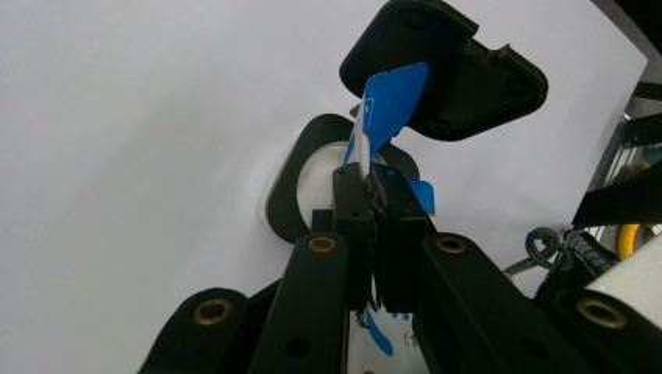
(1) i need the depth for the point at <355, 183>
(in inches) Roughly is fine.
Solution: ~4 in
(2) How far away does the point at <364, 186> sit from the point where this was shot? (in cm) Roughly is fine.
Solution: ~10 cm
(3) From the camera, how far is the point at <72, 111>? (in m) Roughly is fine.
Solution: ~0.22 m
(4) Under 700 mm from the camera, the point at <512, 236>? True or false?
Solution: true
